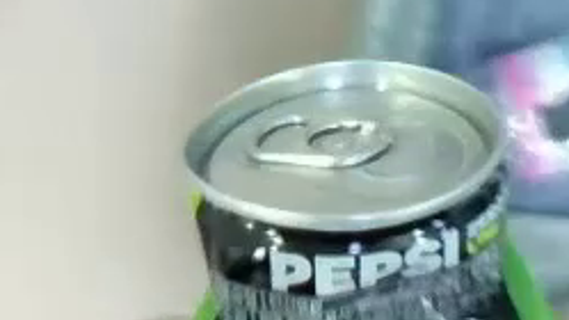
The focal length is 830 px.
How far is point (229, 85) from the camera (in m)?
0.39
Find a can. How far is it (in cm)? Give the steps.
Pixel: (353, 190)
Edges: (202, 234), (503, 174)
Size in pixels = sqrt((503 - 202)^2 + (234 - 174)^2) = 307 px
True size: about 4.5 cm
Depth = focal length * true size / size in pixels = 830 * 4.5 / 307 = 12.2 cm
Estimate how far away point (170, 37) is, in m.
0.38
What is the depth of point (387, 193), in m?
0.12
